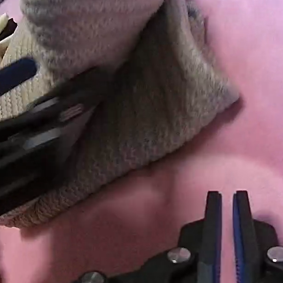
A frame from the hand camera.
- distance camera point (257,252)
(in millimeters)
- 79 millimeters.
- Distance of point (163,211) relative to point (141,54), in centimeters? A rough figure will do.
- 11 centimeters.
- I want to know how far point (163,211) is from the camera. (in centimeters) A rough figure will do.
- 16 centimeters.
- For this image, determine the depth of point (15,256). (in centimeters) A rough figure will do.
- 25 centimeters.
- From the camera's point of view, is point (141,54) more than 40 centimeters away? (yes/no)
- No.
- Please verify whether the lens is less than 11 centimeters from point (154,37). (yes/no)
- No.
